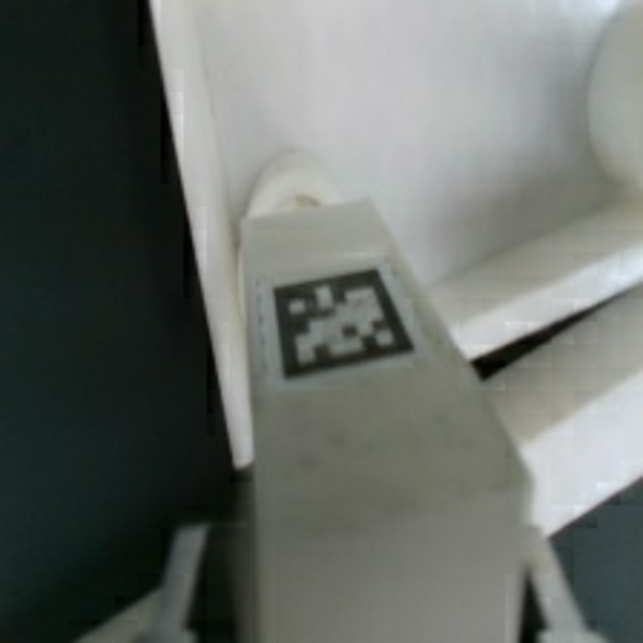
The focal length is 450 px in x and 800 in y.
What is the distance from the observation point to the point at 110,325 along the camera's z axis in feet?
0.475

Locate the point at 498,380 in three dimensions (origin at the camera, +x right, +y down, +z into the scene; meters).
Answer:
(0.054, 0.011, 0.143)

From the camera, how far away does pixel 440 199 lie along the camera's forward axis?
5.78 inches

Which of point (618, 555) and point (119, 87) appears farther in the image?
point (618, 555)

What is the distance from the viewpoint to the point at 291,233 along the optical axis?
9.8 centimetres

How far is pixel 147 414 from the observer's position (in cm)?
15.0

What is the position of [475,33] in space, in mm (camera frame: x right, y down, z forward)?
(46, -49, 140)

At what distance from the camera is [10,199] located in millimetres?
136

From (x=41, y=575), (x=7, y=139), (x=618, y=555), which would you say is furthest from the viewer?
(x=618, y=555)

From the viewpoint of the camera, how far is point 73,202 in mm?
138

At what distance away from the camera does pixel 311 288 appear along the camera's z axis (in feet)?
0.270

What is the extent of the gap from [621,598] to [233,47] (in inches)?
7.32

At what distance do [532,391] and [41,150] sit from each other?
0.150 metres

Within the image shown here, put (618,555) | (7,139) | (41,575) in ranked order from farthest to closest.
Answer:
(618,555) > (41,575) > (7,139)

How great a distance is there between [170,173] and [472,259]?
98 mm

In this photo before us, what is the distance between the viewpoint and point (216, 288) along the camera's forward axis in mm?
119

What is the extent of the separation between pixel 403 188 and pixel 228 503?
0.278ft

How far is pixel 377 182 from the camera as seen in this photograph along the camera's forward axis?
0.144 m

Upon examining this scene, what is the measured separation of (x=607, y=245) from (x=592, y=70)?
1.27 inches

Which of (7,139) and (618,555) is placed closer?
(7,139)

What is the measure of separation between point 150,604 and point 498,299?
128 mm

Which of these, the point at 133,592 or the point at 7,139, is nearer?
the point at 7,139

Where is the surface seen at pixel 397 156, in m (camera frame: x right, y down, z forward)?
(0.023, -0.029, 0.143)
